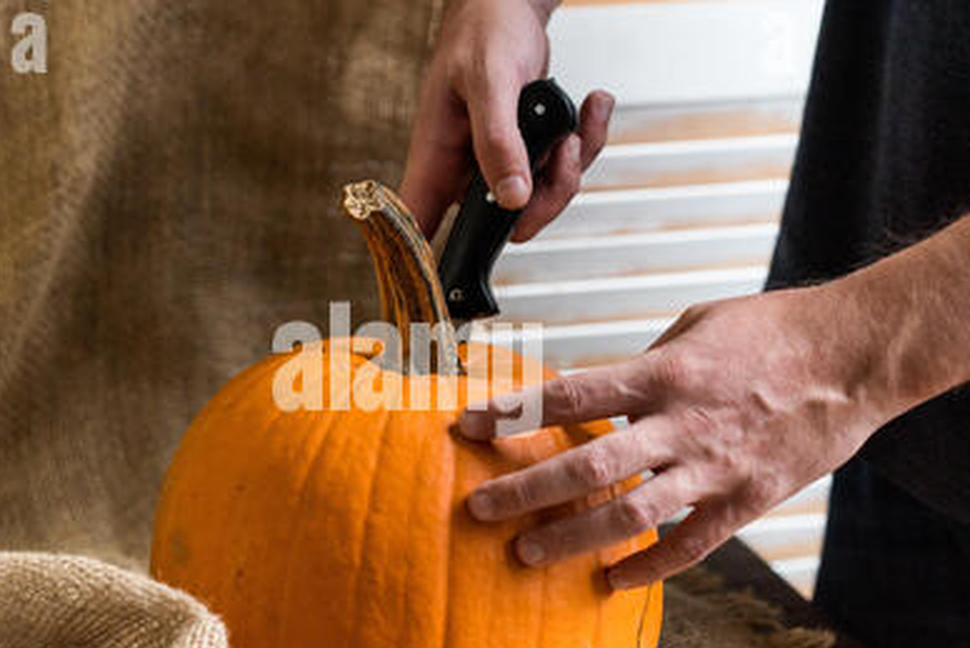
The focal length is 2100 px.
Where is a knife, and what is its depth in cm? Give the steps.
Position in the image: (493, 218)
Opposite edges: (453, 324), (556, 83)
Apparent span = √((556 - 453)² + (324 - 83)²) = 262 px
Physical span ≈ 13.4 cm
Depth = focal length × physical span / apparent span = 2100 × 13.4 / 262 = 107.4 cm
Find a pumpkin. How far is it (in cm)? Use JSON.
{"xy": [393, 554], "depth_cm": 94.2}
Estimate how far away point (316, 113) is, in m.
1.30
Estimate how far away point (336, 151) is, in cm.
131.5
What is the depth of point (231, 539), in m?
0.97
